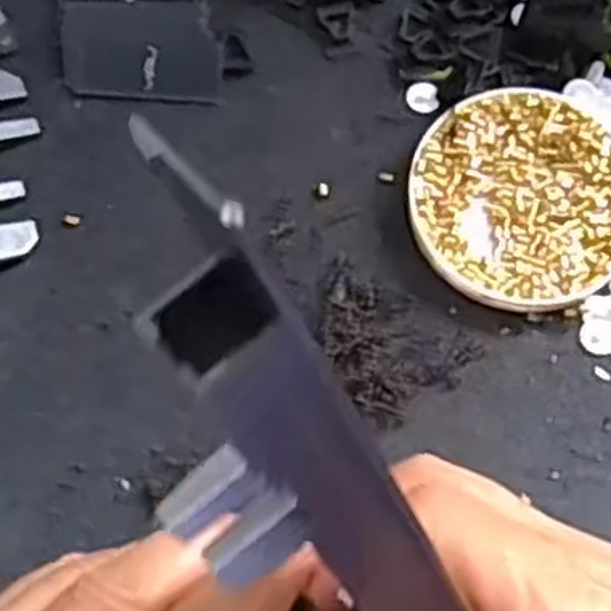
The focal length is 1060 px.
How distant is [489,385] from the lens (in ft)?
1.126

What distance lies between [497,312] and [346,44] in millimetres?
111

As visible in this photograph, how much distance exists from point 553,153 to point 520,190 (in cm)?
1.8

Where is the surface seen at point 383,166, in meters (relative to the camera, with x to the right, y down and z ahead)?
(0.027, -0.048, 0.363)

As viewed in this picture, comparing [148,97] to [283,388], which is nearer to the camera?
[283,388]

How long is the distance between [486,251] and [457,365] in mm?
40

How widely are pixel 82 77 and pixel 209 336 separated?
105 millimetres

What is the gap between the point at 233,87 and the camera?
0.371 m

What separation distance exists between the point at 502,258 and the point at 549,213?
23mm

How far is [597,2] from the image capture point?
14.11 inches

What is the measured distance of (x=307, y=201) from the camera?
0.359m

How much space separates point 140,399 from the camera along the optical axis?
13.30 inches

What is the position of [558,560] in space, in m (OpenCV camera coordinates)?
(0.051, 0.051, 0.215)

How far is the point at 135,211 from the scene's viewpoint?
35.9cm

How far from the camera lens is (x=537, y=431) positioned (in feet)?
1.114

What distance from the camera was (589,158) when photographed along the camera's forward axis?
1.177 ft

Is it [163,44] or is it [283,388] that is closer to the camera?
[283,388]

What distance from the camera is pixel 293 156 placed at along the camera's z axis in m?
0.364

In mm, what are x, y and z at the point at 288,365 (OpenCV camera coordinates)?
(-5, 19, 340)

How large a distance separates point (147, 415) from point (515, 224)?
137mm
